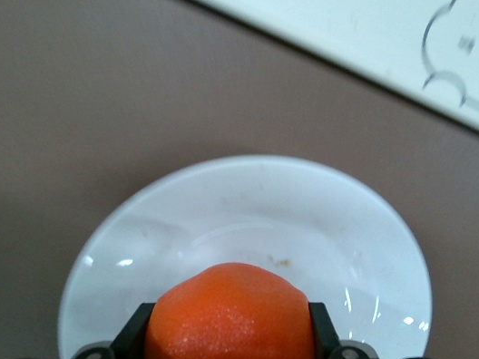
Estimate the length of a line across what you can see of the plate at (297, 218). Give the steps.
True span: about 20.6 cm
Edge pixels: (77, 258), (424, 262)
Span in pixels = sqrt((424 - 77)^2 + (262 - 258)^2) = 347 px
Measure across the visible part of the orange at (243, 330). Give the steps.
True span: about 6.3 cm
Edge pixels: (147, 330), (311, 330)
Span in pixels = 311 - 147 = 164 px
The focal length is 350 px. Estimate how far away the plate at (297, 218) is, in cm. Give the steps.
Depth = focal length * true span / span in pixels = 350 * 20.6 / 347 = 20.8 cm
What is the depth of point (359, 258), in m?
0.22
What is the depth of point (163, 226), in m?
0.20
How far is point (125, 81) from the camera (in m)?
0.20
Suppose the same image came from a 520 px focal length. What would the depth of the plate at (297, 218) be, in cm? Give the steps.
Depth = focal length * true span / span in pixels = 520 * 20.6 / 347 = 30.9 cm
